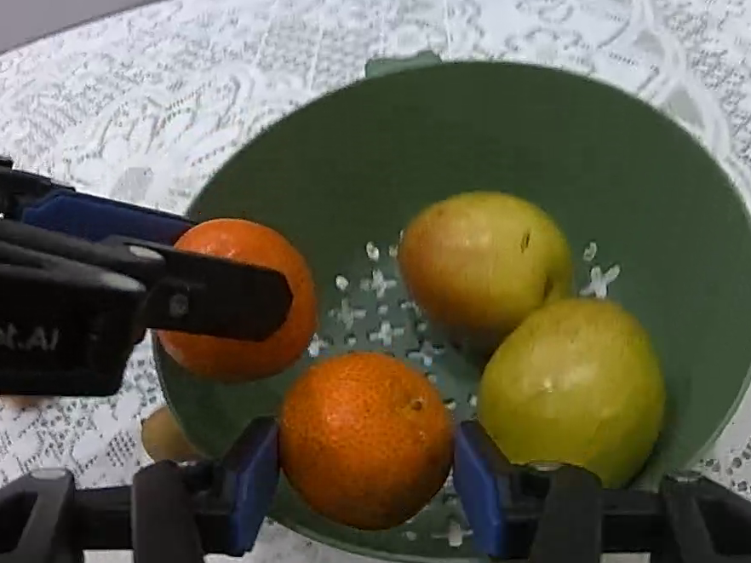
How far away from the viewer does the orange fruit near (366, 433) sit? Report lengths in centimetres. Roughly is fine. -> 13
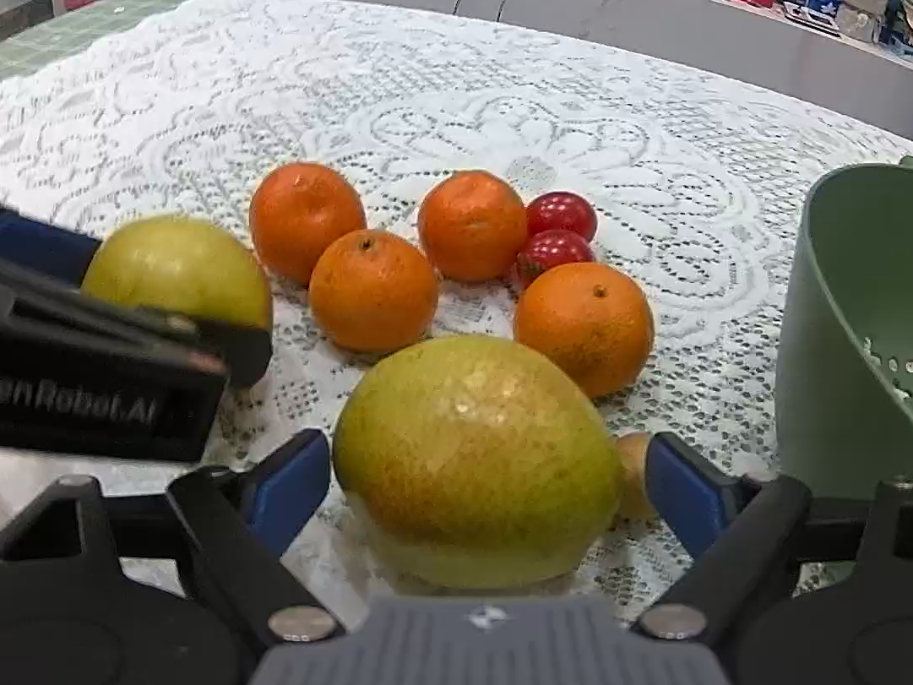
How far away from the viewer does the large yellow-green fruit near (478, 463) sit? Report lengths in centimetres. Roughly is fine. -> 12
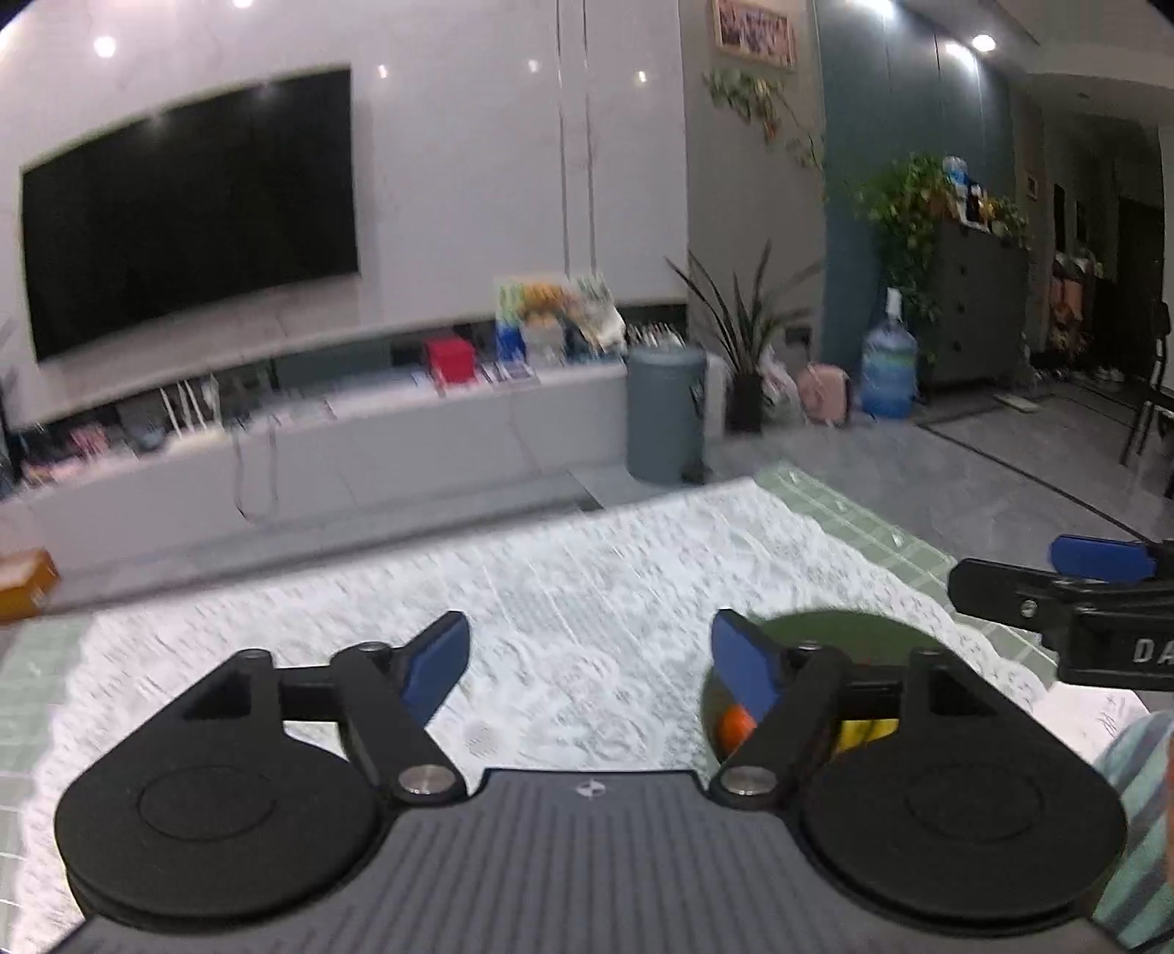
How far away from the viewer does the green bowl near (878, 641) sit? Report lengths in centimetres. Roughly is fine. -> 35
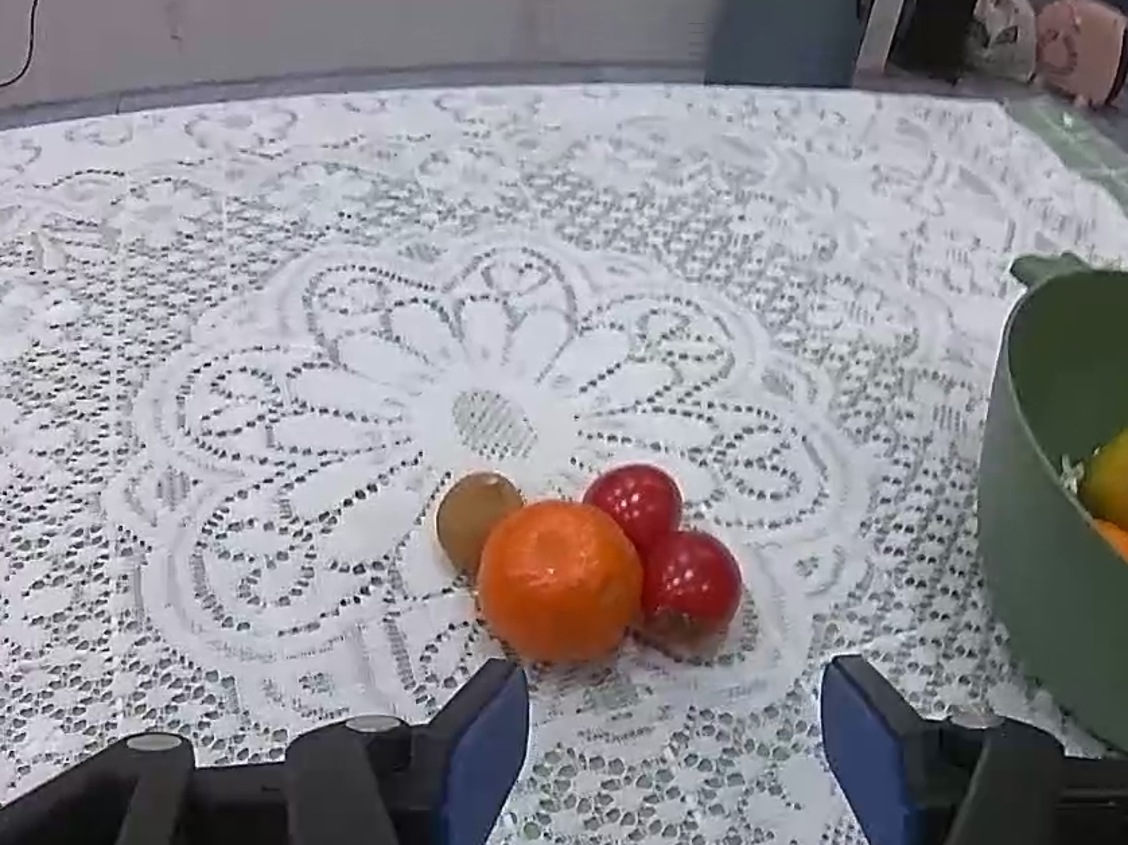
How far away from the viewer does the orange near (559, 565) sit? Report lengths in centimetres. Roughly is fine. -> 26
